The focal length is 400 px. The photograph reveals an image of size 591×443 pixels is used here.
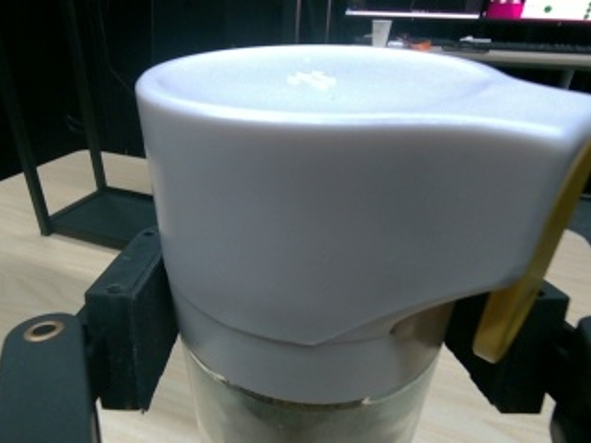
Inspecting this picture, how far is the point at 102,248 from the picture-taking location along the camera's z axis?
1.177ft

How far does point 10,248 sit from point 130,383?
363 mm

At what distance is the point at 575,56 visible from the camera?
1361 millimetres

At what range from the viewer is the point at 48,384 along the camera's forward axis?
0.052 m

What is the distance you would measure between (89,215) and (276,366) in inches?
15.36

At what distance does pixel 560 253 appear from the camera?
0.402 metres

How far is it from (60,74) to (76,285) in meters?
1.640

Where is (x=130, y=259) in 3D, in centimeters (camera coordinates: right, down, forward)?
(-3.3, 0.8, 7.7)

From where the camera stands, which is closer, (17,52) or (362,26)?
(17,52)

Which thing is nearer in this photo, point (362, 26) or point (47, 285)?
point (47, 285)

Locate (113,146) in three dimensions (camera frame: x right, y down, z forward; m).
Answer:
(-0.797, -0.328, 1.700)

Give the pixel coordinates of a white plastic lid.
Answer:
[338, 211]

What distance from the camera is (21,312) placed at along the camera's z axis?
10.85 inches

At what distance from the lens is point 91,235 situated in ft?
1.196

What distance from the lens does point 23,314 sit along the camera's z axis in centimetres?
27.4

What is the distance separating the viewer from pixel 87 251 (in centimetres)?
35.3

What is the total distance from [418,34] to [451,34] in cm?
13.7

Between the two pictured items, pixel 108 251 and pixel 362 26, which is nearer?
pixel 108 251
